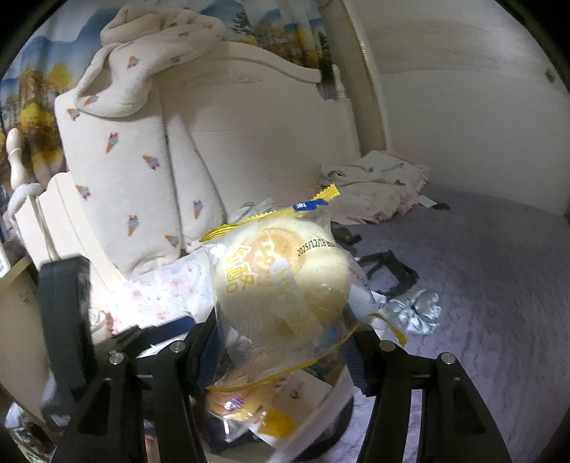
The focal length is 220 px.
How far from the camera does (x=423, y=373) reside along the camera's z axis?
0.198 feet

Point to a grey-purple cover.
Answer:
(481, 285)

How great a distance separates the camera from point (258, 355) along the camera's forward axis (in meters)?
0.086

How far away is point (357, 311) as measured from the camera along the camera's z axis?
0.306 ft

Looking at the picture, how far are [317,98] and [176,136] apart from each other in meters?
0.694

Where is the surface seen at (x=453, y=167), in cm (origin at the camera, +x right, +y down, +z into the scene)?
(85.3, -40.5, 80.7)

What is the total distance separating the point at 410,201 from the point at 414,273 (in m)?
0.468

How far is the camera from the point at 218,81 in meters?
0.513

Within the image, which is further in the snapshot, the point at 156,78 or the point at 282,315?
the point at 156,78

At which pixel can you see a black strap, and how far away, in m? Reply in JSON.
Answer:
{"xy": [388, 267], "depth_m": 0.476}

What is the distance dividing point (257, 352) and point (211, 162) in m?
0.605

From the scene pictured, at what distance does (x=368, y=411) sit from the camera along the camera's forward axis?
0.772ft

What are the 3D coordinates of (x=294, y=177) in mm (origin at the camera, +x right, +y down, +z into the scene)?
(44, -272, 827)

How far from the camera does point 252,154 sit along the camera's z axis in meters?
0.671

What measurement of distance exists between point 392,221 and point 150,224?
73.7cm

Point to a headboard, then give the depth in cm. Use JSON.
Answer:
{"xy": [249, 125], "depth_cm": 63.6}

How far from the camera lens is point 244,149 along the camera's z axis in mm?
647

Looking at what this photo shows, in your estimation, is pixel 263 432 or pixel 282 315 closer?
pixel 282 315

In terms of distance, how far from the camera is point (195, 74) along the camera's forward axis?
1.490 ft

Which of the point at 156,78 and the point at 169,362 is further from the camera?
the point at 156,78

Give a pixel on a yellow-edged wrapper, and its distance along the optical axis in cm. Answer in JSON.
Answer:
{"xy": [281, 281], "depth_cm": 8.6}
